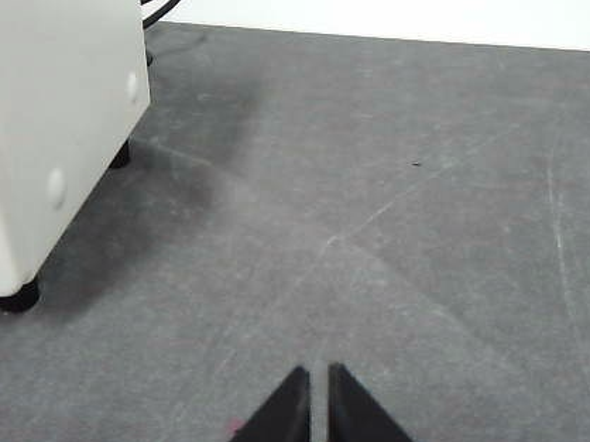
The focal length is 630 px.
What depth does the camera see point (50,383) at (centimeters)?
26.5 cm

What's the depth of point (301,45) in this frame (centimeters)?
64.1 cm

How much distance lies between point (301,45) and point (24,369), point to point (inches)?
18.0 in

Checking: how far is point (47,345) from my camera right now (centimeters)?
28.2 cm

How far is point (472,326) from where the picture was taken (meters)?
0.303 m

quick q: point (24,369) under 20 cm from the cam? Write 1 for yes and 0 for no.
0

